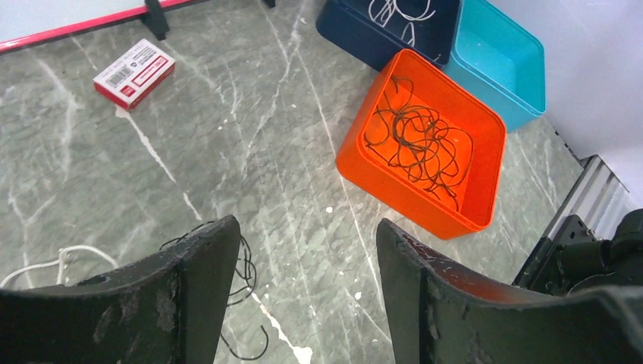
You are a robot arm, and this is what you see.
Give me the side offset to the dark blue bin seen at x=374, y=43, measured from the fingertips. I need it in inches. 2.9 in to the right
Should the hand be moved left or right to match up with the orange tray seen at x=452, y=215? right
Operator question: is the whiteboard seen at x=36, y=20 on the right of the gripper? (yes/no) no
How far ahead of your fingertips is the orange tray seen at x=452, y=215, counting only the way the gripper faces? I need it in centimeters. 12.0 cm
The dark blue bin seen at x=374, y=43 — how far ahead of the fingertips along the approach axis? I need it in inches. 13.2 in
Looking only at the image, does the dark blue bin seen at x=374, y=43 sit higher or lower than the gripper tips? higher
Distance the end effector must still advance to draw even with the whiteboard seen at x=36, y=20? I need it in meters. 0.205 m
